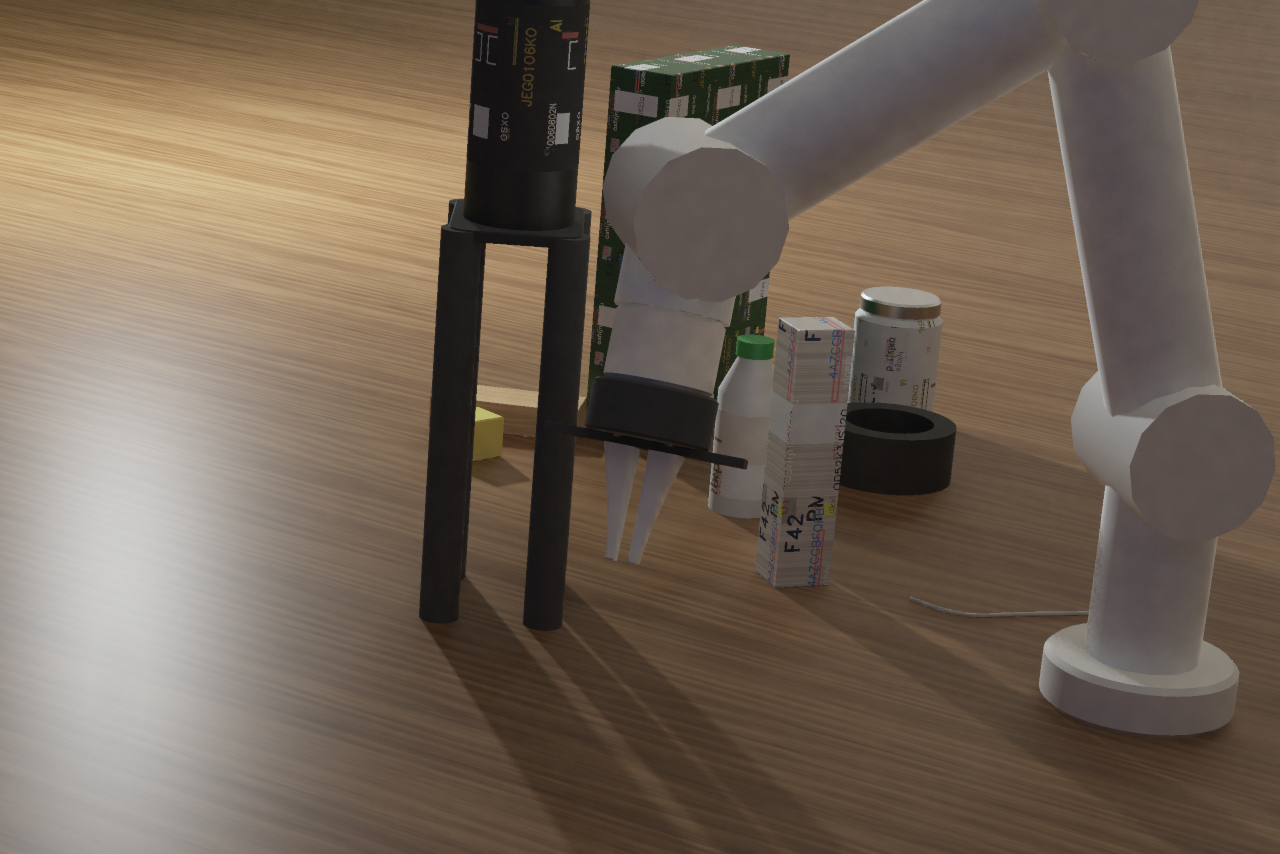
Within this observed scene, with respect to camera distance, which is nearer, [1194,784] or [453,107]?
[1194,784]

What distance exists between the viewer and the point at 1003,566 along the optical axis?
80.14 inches

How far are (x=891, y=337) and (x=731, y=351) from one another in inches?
6.10

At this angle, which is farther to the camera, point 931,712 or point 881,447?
point 881,447

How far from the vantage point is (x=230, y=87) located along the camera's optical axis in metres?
3.92

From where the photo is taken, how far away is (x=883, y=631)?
6.150 feet

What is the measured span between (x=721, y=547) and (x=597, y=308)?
1.121 ft

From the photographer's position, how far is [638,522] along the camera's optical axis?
65.71 inches

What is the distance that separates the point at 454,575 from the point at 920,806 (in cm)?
39.6

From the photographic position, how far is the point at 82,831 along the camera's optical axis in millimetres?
1464

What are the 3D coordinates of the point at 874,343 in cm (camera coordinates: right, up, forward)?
(20.9, 7.4, 235.1)

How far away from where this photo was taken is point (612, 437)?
1.68m

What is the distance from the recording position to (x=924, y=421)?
2.26m

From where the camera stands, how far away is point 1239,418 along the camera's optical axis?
1.67m

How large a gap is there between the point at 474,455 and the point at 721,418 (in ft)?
0.74

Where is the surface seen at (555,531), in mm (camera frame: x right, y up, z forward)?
(-58, -72, 1804)

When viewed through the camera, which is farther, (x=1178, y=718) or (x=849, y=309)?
(x=849, y=309)
